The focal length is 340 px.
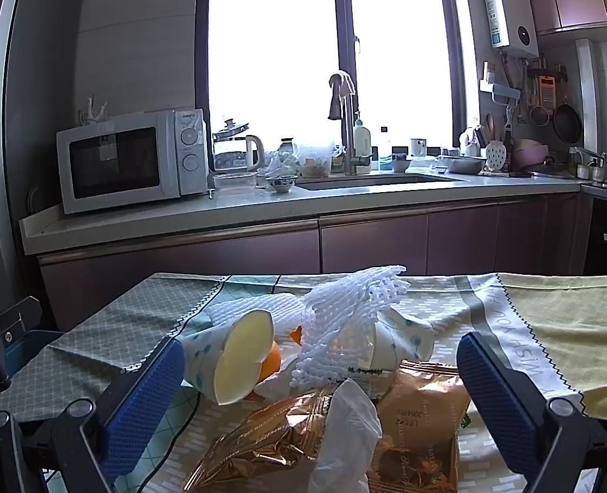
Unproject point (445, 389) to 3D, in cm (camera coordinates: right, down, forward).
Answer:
(9.9, 10.1, 20.5)

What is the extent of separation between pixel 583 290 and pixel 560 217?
3.671ft

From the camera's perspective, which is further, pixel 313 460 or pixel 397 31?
pixel 397 31

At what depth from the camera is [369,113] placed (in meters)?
1.505

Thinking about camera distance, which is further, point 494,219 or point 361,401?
point 494,219

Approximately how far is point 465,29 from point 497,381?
2087mm

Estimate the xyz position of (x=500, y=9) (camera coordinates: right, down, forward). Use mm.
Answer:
(1106, -1363, 1297)

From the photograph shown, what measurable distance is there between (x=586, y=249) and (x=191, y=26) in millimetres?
2025

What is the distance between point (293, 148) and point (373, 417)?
1.224 metres

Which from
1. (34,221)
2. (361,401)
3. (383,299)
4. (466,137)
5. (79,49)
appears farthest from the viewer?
(466,137)

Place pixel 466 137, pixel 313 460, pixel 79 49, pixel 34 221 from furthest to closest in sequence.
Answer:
pixel 466 137
pixel 79 49
pixel 34 221
pixel 313 460

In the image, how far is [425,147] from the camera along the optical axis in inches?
57.96

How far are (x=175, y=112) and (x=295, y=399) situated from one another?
85.0 centimetres

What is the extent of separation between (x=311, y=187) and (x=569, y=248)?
1.329 meters

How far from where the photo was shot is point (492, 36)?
1442 mm

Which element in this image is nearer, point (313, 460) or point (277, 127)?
point (313, 460)

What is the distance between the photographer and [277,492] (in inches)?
6.30

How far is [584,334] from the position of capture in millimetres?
280

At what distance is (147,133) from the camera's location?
2.629ft

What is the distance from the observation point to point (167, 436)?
0.731 ft

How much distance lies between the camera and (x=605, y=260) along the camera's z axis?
1086mm

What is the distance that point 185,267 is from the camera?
74.1 centimetres

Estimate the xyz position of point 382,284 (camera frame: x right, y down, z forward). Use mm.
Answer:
(56, 27, 230)
